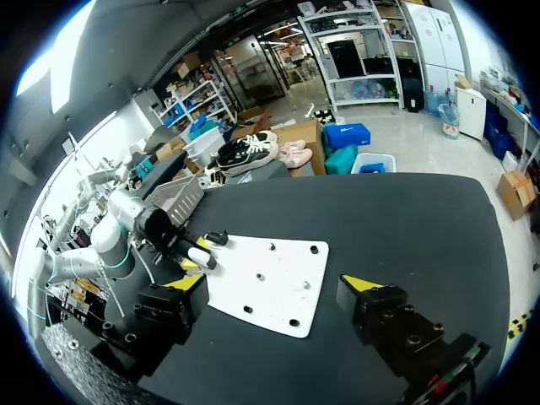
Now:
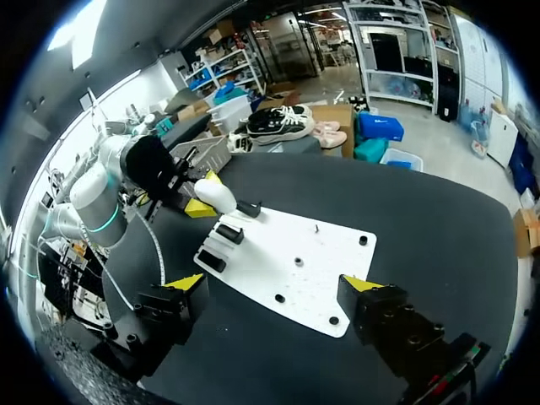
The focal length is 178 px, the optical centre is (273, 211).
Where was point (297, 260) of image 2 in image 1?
[258, 275]
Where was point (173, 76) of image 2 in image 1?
[148, 114]
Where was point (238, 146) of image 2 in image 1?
[213, 180]
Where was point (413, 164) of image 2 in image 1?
[385, 163]
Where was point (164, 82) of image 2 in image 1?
[140, 121]
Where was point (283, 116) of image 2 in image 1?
[248, 145]
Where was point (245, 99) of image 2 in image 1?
[217, 131]
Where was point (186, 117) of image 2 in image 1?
[164, 156]
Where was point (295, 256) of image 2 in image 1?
[257, 272]
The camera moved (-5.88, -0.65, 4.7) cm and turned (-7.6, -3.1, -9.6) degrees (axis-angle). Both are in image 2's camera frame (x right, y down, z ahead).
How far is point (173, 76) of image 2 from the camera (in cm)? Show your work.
Match in image 1: (148, 114)
Lens distortion: too large to triangulate
Depth by eye ≈ 316.8 cm
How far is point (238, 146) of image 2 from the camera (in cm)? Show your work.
Match in image 1: (213, 180)
Lens distortion: small
Corrected for the turn = (213, 180) rotated by (7.6, 3.1, 9.6) degrees = (230, 147)
Parallax in x = 230 - 238 = -8 px, too small to triangulate
Depth by eye ≈ 90.2 cm
